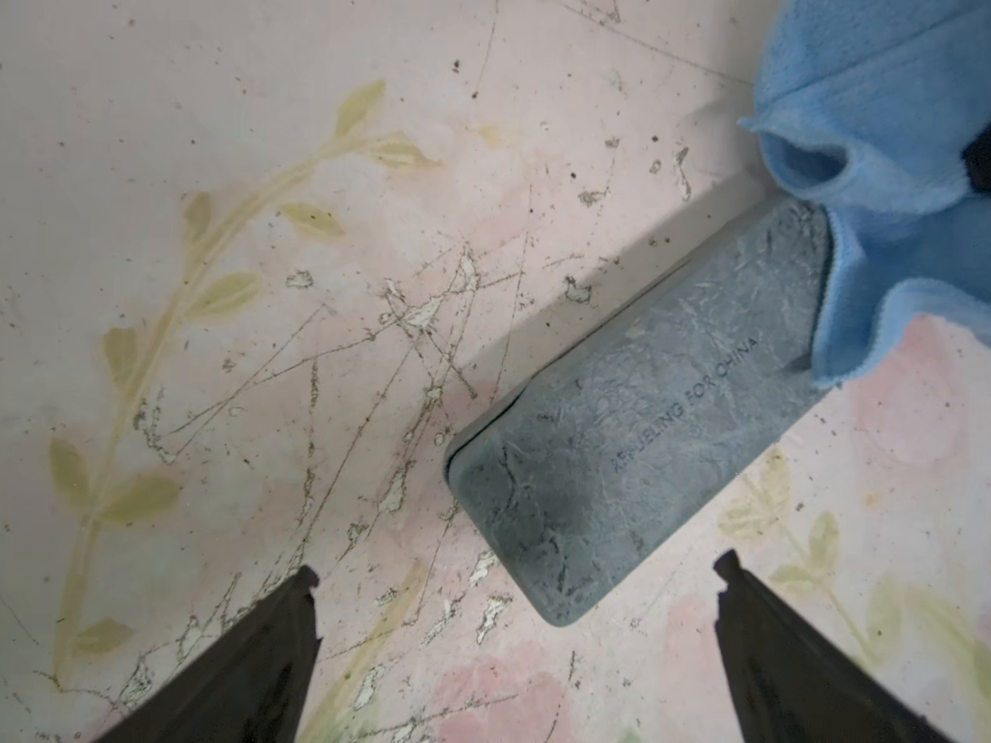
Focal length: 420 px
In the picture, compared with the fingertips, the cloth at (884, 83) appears higher.
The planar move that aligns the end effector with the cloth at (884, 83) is 134 mm right and 105 mm up.
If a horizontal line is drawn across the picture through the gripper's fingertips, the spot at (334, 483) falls above it.
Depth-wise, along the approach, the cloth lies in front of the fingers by 117 mm.
